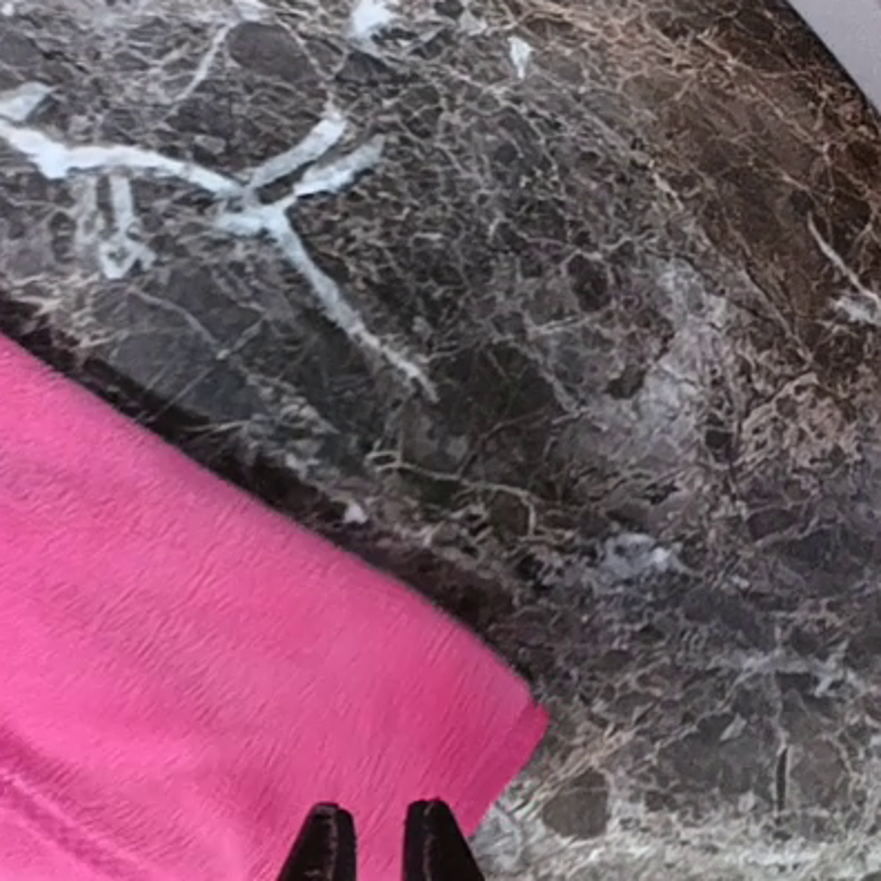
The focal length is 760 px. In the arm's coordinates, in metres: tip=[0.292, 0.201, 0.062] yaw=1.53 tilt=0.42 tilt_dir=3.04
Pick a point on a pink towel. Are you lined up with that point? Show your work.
Pink towel: at (27, 690)
Going straight down, the gripper lands at: (372, 728)
Offset right in the picture ≈ -0.067 m
Offset up in the picture ≈ 0.004 m
Picture right, in the arm's axes = (cos(yaw), sin(yaw)) = (cos(1.53), sin(1.53)) = (0.041, 0.999)
Picture up, in the arm's axes = (-sin(yaw), cos(yaw)) = (-0.999, 0.041)
Move = offset right × picture right + offset up × picture up = -0.067 × (0.041, 0.999) + 0.004 × (-0.999, 0.041) = (-0.007, -0.067) m
Target = tip + move = (0.292, 0.201) + (-0.007, -0.067) = (0.285, 0.134) m
Distance to move = √((-0.007)² + (-0.067)²) = 0.067 m
Lined up (within 0.02 m)? 0.067 ≥ 0.02, so no
